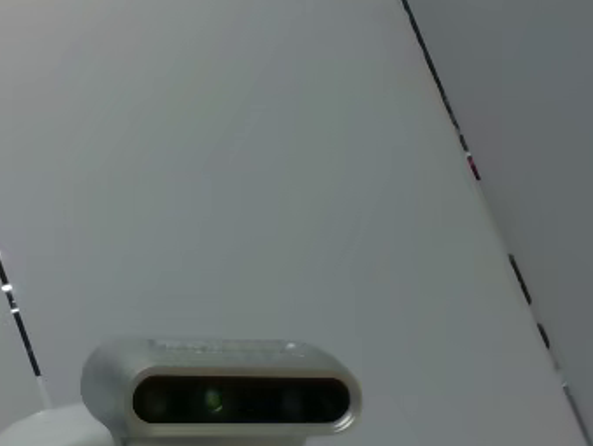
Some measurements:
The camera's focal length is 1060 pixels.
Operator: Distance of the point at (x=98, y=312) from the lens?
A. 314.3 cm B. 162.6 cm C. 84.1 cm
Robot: C
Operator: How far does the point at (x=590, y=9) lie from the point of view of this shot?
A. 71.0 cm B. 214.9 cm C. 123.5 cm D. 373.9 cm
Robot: A
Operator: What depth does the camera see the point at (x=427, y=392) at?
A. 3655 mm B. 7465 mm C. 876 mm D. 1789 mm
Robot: C
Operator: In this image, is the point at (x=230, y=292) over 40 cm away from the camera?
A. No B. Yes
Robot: B
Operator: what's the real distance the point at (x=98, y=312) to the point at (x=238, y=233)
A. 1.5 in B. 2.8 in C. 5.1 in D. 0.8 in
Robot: C
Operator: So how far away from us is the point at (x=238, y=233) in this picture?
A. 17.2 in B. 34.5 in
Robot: B
